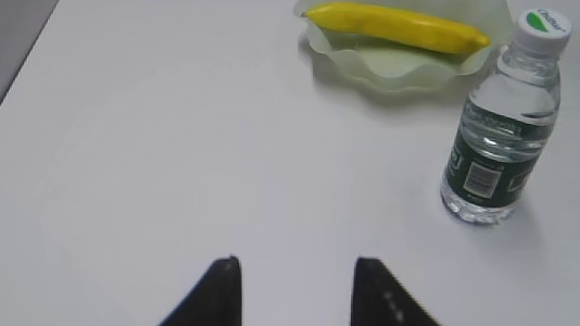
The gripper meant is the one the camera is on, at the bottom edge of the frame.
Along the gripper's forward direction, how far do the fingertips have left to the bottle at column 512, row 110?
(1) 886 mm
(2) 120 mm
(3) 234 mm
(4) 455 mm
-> (3)
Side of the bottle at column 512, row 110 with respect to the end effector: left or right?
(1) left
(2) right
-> (2)
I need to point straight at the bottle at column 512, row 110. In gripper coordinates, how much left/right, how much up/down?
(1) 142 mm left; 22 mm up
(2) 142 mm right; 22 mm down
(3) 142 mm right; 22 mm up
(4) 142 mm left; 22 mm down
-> (2)
